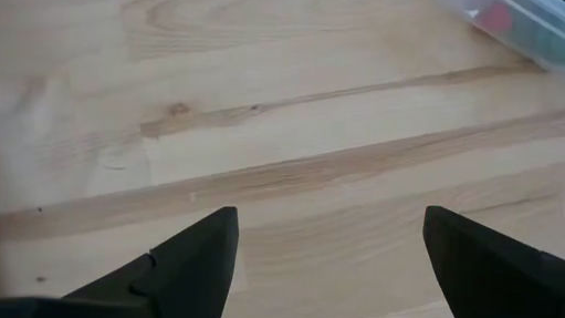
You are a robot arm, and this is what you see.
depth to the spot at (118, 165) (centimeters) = 27.7
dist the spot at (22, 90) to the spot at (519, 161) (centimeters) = 40.0
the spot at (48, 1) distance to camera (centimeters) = 27.1
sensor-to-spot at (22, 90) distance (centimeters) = 27.2
